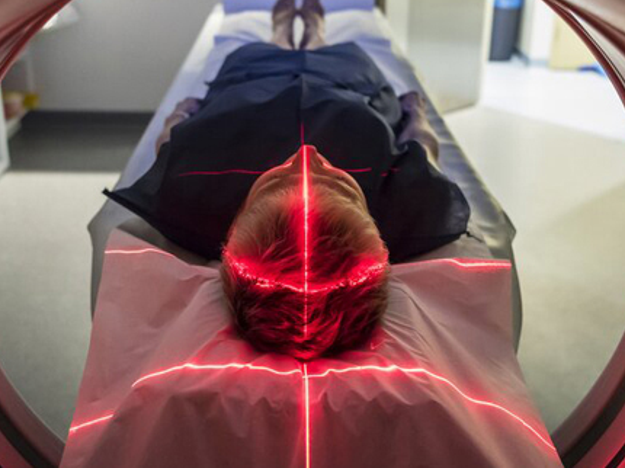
Distance of the navy blue shirt from the lens (centimeters)? Answer in JSON. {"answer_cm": 156}
